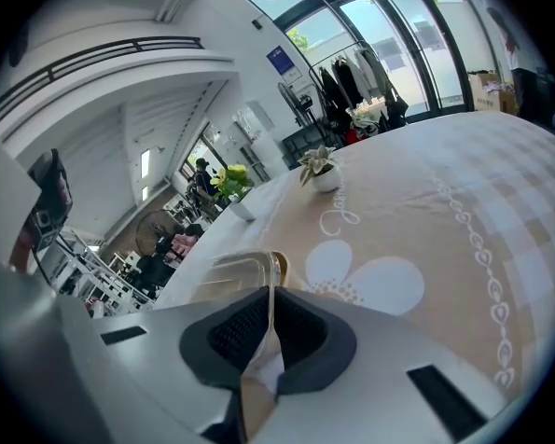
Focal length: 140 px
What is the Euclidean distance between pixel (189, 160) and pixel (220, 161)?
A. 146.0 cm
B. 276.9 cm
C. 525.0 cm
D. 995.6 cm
A.

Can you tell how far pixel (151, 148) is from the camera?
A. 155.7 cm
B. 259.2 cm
B.

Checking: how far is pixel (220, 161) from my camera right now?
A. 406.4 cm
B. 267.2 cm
A.

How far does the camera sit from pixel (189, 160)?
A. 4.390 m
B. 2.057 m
A.

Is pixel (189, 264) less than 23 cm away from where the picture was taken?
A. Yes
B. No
B.

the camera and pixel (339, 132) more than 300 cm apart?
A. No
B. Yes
A.

